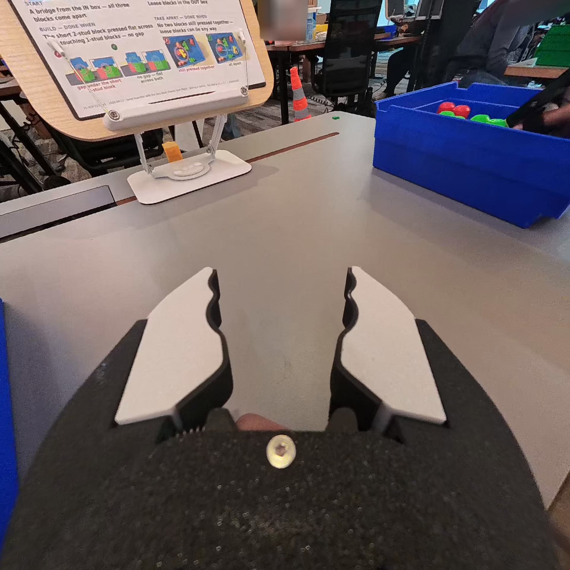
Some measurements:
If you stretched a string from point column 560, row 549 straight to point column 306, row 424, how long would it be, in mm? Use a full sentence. Point column 306, row 424 lies at a distance from point column 560, row 549 of about 157 mm.
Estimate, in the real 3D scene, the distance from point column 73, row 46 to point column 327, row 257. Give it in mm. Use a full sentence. A straight line from point column 73, row 46 to point column 327, row 257 would be 404 mm long.
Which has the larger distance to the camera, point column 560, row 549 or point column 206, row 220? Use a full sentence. Of point column 560, row 549 and point column 206, row 220, the one farther from the camera is point column 206, row 220.
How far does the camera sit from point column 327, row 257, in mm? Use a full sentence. From the lens, point column 327, row 257 is about 296 mm away.
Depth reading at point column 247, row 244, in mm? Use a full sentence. The photo places point column 247, row 244 at a depth of 325 mm.
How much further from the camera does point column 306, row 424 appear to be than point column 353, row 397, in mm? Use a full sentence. From the camera, point column 306, row 424 is more distant than point column 353, row 397 by 107 mm.
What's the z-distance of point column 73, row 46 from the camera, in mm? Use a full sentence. From where the picture was taken, point column 73, row 46 is about 292 mm away.
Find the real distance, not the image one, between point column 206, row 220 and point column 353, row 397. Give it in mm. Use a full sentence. Measured point to point, point column 206, row 220 and point column 353, row 397 are 363 mm apart.
